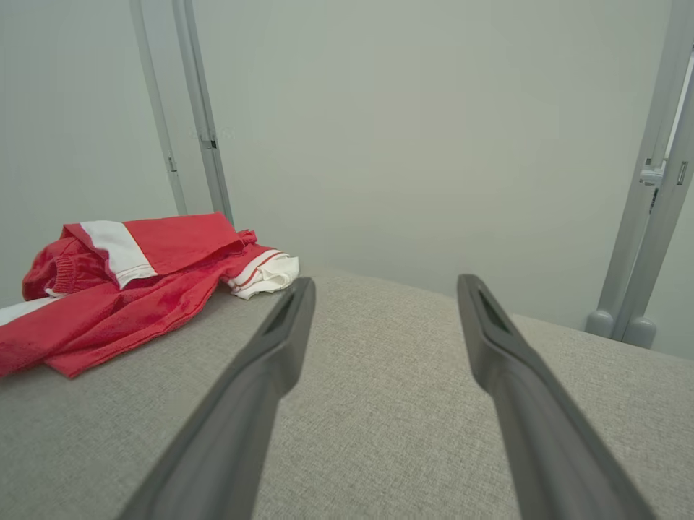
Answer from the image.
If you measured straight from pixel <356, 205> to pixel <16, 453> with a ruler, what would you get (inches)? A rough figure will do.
27 inches.
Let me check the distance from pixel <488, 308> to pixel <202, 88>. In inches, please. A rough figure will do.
43 inches.
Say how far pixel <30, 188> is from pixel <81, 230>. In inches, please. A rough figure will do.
16 inches.
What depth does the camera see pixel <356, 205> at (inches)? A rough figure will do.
33 inches.
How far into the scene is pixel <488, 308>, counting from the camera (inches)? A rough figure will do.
4 inches.
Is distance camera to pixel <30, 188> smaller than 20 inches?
Nope.
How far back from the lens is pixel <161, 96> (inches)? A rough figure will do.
35 inches.
